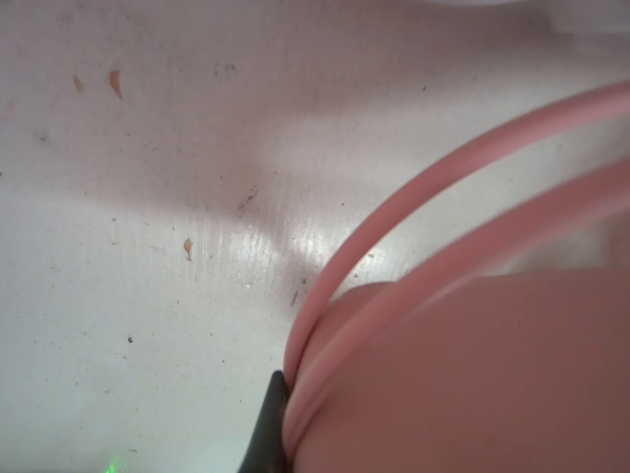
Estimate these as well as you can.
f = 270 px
[INFO] Distance (the surface at (234, 14), the surface at (28, 430)): 253 mm
[INFO] the surface at (275, 312) distance from viewpoint: 142 mm
[INFO] the surface at (88, 375) depth (from camera): 145 mm
[INFO] the surface at (334, 228) observed depth: 124 mm
[INFO] farther-by the surface at (28, 430) vs the surface at (73, 13): 83 mm
[INFO] range delta the surface at (62, 290) minus the surface at (234, 14): 35 mm
[INFO] 3D distance between the surface at (275, 312) and the surface at (62, 290): 103 mm
